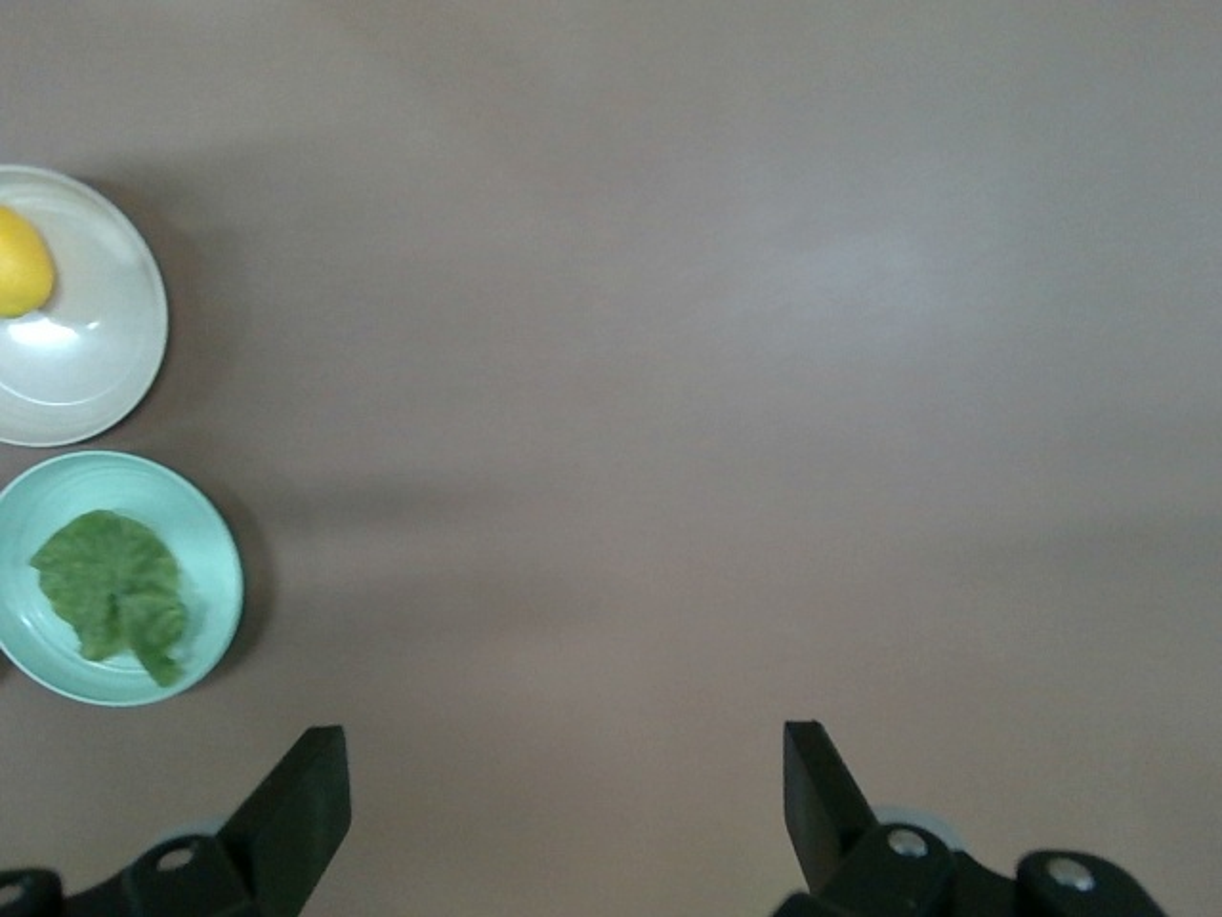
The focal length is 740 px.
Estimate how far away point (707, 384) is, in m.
0.565
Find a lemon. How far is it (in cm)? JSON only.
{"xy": [27, 268], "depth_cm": 49.2}
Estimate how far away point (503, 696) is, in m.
0.598
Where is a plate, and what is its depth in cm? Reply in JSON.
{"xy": [69, 486], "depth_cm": 55.0}
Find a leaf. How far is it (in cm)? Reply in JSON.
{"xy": [107, 574], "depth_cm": 54.9}
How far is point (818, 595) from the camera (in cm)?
58.8
